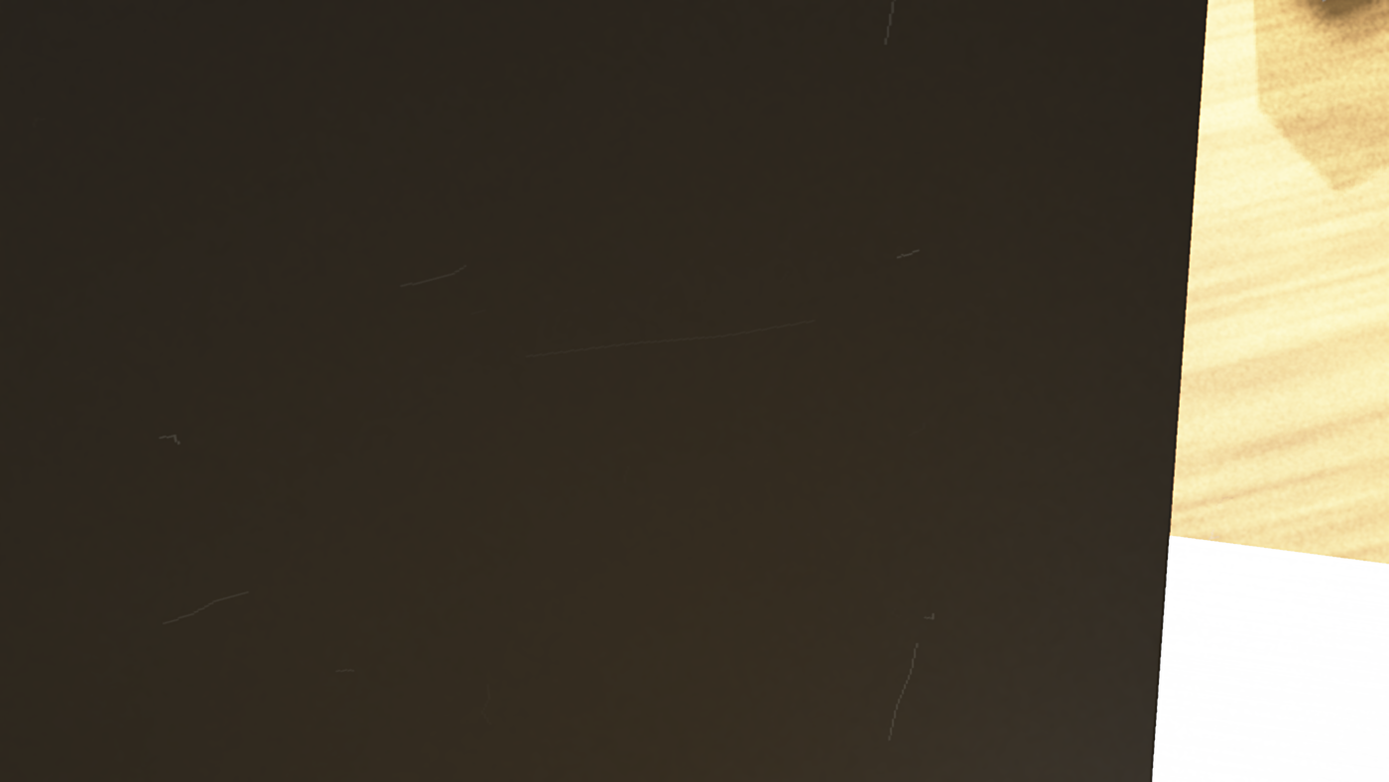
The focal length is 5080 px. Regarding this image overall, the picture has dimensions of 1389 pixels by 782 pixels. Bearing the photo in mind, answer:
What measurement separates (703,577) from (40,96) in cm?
14.6

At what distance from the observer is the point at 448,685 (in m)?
0.675

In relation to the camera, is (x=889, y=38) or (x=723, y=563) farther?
(x=723, y=563)

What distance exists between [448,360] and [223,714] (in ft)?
0.232

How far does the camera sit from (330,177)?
58.8 cm

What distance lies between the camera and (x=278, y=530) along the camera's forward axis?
637 millimetres

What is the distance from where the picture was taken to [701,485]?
0.658m

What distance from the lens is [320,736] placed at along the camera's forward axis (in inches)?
26.59

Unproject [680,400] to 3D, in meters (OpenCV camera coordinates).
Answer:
(-0.002, 0.001, 0.642)

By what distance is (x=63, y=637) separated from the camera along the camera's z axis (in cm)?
64.1

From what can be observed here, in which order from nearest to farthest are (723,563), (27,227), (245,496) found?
1. (27,227)
2. (245,496)
3. (723,563)

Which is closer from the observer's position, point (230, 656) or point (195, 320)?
point (195, 320)

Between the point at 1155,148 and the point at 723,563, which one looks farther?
the point at 723,563

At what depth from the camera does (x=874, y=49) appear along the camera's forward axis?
23.61 inches

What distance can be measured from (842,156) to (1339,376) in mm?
405

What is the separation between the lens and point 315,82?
1.883 feet

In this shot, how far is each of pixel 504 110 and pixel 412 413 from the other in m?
0.054

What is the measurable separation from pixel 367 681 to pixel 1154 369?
11.1 centimetres

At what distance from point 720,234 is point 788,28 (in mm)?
36

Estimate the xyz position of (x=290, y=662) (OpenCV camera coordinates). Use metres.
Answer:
(-0.053, 0.035, 0.660)

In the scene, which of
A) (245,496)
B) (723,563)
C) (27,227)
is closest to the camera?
(27,227)

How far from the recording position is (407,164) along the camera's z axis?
23.22 inches

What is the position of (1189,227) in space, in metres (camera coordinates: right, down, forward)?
(0.063, -0.021, 0.646)
